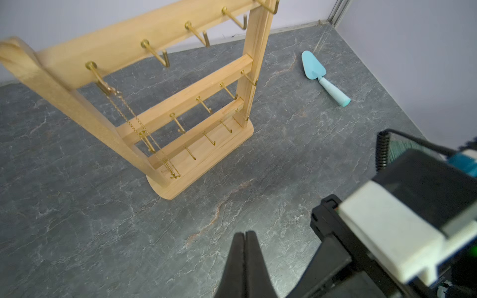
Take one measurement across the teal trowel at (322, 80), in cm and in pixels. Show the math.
Physical size ≈ 19.2 cm
Opposite edges: (301, 55), (344, 106)
Size in the image = sqrt((344 - 301)^2 + (106 - 55)^2) = 67 px
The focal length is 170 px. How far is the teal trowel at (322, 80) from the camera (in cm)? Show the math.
Distance from the camera = focal length * physical size / size in the image = 170 * 19.2 / 67 = 48.7 cm
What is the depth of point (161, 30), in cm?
13.4
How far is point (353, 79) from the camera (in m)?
0.533
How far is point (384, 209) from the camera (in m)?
0.070
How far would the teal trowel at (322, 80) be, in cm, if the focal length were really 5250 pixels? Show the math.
Distance from the camera = focal length * physical size / size in the image = 5250 * 19.2 / 67 = 1504.5 cm
